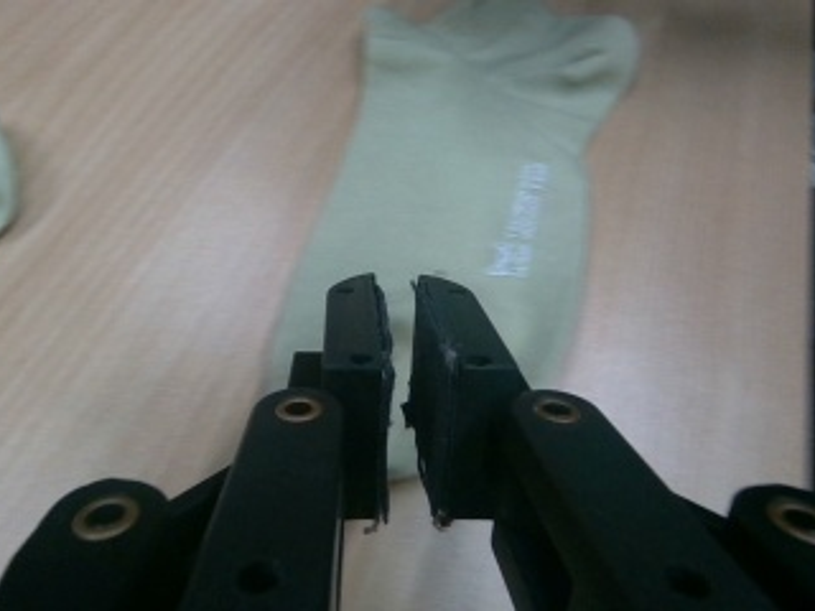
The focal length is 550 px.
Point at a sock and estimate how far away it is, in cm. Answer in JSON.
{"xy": [500, 80], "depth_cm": 19.7}
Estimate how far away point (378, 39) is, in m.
0.212
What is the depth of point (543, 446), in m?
0.063
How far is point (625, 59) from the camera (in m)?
0.204
